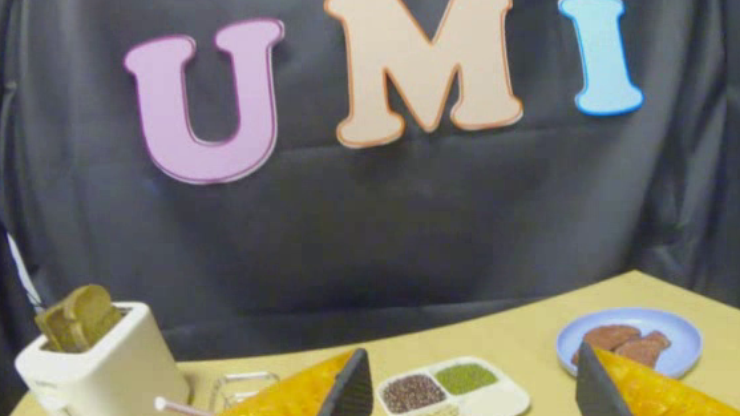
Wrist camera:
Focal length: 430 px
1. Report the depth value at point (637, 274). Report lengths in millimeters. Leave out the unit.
740
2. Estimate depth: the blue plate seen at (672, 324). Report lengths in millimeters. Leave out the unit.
504
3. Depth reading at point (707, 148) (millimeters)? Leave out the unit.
870
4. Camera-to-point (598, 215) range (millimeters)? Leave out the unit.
821
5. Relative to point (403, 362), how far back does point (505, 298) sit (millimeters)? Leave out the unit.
231
